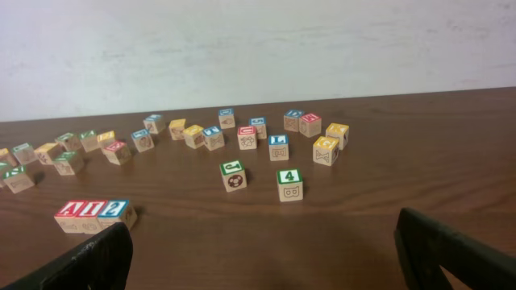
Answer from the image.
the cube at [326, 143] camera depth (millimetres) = 388
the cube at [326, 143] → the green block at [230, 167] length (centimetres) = 15
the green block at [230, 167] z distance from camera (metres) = 0.37
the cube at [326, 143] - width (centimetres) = 4
